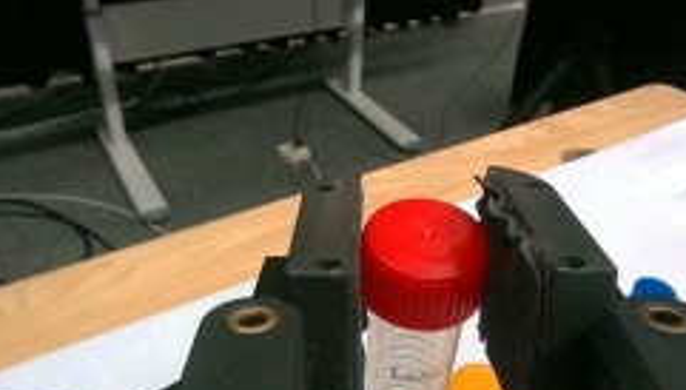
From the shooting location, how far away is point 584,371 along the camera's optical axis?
0.077 metres

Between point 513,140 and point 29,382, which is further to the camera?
point 513,140

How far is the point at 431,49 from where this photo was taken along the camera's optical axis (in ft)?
8.113

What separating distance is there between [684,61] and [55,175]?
1552mm

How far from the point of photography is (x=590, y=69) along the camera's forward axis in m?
1.611

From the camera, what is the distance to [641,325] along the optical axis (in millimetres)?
68

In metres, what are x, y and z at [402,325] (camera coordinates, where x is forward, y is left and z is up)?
(0.095, -0.009, -0.020)

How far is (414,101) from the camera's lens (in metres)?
2.089

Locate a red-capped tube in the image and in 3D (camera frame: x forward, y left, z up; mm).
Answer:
[419,288], at (91, -11, -14)

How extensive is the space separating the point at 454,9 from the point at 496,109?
0.831 metres

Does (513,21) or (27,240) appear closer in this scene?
(27,240)

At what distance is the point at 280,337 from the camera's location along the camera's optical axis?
67 millimetres

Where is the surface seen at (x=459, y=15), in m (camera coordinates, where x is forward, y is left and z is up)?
(2.748, -0.524, 0.799)

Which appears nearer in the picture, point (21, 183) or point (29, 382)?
point (29, 382)

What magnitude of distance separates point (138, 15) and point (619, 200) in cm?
144.8

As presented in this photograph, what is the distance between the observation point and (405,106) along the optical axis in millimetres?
2046

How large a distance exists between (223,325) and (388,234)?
0.036 meters

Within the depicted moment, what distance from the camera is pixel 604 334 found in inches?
2.81
